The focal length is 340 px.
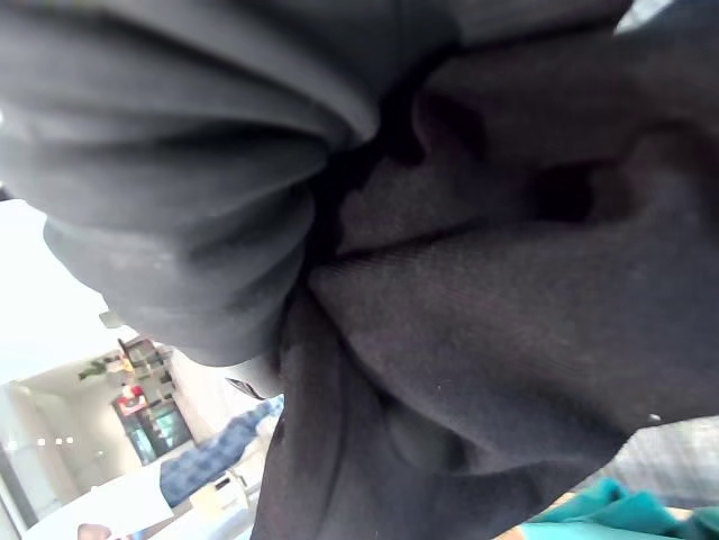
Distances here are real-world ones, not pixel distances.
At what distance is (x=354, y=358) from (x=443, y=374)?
0.73 inches

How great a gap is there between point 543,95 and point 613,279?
0.114ft

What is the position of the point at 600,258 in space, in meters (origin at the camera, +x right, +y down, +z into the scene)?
(0.044, -0.005, 0.060)

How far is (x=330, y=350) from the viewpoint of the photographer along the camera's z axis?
0.073 metres

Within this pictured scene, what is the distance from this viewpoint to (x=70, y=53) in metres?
0.038

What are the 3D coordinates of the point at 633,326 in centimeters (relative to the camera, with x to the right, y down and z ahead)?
(5.0, 0.8, 6.0)

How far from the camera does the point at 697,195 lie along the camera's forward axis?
0.058m

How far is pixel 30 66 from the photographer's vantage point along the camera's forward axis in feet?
0.126

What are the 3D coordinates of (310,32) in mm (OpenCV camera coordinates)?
(-5, -34, 46)

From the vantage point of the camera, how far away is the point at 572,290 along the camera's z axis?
6.1 cm

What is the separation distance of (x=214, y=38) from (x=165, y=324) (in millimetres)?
52

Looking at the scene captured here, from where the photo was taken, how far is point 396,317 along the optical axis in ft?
0.224

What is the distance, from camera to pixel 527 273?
62 millimetres

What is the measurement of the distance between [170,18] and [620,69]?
0.068m

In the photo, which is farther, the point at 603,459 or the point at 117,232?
the point at 603,459

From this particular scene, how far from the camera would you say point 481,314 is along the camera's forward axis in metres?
0.064

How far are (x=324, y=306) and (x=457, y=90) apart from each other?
49 millimetres

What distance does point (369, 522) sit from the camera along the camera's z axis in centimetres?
7.0

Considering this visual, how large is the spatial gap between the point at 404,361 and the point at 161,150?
5.6 cm
